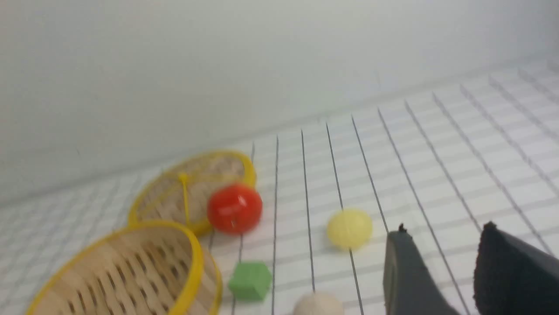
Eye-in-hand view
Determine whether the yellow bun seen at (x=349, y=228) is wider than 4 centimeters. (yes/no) yes
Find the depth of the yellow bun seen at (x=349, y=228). 45.6 centimeters
